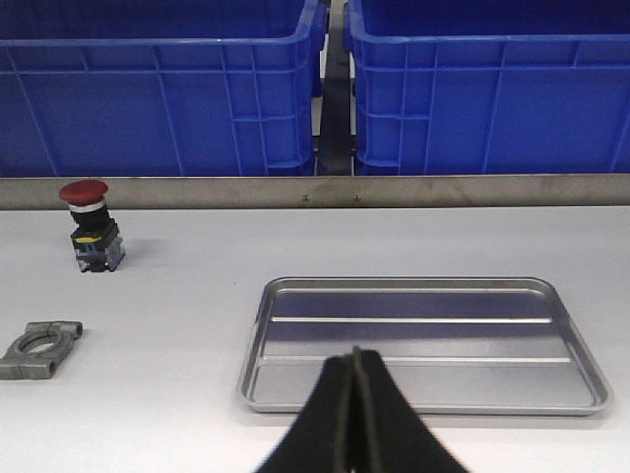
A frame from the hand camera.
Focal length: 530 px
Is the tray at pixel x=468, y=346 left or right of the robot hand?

Right!

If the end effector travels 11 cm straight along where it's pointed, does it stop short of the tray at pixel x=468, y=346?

yes

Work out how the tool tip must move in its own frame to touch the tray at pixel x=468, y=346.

Right 8.6 cm, down 13.2 cm, forward 24.1 cm

